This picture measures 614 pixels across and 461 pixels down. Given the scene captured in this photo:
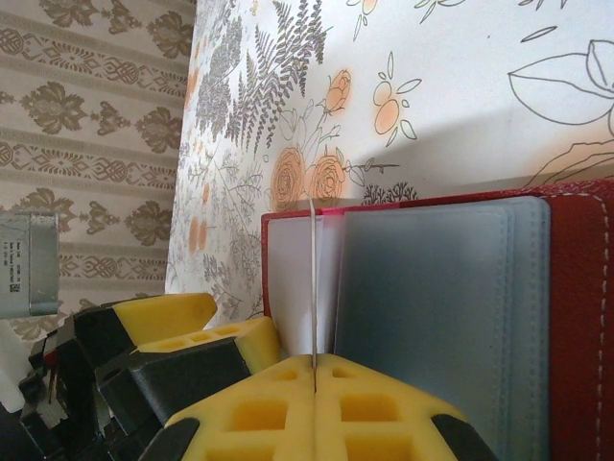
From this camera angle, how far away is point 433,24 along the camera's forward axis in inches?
4.52

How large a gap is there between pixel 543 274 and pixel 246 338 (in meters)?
0.110

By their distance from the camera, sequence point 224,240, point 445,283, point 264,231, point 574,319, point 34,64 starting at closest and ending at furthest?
point 574,319 < point 445,283 < point 264,231 < point 224,240 < point 34,64

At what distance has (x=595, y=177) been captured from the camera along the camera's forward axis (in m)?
0.073

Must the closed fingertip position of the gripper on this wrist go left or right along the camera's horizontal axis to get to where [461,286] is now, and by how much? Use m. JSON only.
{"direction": "right", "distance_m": 0.033}

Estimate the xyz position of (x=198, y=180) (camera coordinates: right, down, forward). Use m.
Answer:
(-0.115, -0.052, 0.386)

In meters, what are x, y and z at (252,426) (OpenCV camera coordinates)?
(-0.011, 0.038, 0.073)

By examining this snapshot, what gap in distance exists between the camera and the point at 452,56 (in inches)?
4.22

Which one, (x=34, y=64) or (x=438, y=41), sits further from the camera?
(x=34, y=64)

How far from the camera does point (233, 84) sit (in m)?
0.304

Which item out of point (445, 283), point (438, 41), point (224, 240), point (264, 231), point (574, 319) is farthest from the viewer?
point (224, 240)

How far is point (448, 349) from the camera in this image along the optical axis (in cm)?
8.8

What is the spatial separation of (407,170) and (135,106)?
0.535 metres

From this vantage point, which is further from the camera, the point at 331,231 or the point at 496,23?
the point at 331,231

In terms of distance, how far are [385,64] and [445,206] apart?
0.068 m

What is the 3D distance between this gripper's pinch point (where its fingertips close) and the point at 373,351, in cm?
2.6

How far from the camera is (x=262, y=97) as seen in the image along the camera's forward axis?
0.242 metres

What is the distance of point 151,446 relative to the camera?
5.7cm

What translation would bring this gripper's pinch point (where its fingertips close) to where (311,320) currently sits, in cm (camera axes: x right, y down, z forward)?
(-0.1, -0.1, 5.1)

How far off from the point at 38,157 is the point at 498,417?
23.36 inches

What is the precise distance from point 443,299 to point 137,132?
0.563m

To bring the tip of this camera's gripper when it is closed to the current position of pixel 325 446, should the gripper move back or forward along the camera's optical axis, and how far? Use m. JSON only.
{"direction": "back", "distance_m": 0.037}

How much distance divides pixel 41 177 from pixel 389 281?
554mm

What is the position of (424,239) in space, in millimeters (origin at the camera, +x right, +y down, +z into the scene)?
(29, 2, 95)

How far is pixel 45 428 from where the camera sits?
133 millimetres

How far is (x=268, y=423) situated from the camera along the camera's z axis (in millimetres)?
73

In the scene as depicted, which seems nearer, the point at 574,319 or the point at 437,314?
the point at 574,319
